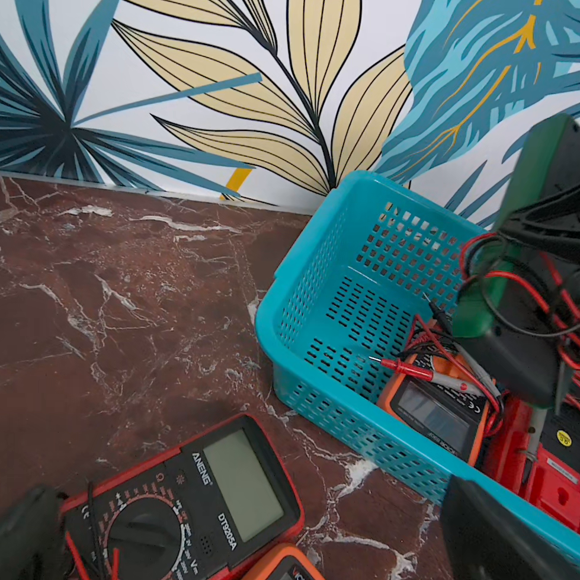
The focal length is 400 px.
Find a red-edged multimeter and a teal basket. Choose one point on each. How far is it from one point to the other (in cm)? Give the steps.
Red-edged multimeter: pixel (192, 515), depth ≈ 26.1 cm
Teal basket: pixel (374, 255), depth ≈ 46.7 cm
Gap in the image plane ≈ 24.7 cm
Depth gap = 46.7 − 26.1 = 20.6 cm
Straight-line distance = √(gap in the image plane² + depth gap²) = √(24.7² + 20.6²) = 32.2 cm
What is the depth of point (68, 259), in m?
0.405
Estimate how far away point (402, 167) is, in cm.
54.6
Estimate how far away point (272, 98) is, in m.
0.459
